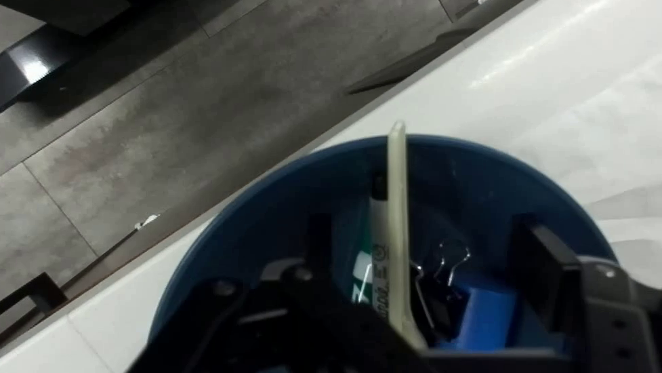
Of the white spoon near (398, 216) and point (183, 192), the more distant from the viewpoint is point (183, 192).
distance from point (426, 0) to the white spoon near (398, 216) is roughly 97.8 cm
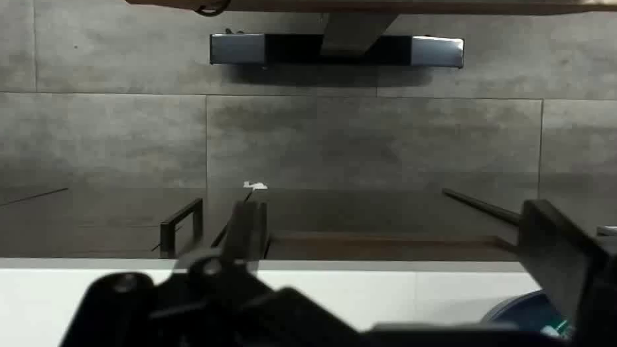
Of point (451, 23) and the blue bowl near (511, 312), the more distant from the viewpoint is point (451, 23).
distance from point (545, 255) to point (199, 52) is roughly 124.1 cm
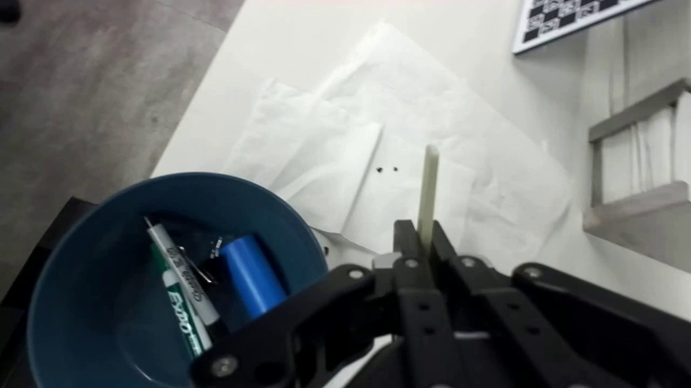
Of point (90, 287) and point (397, 139), the more distant from the viewpoint is point (397, 139).
distance from point (111, 97) to point (298, 288) is roughly 113.6 cm
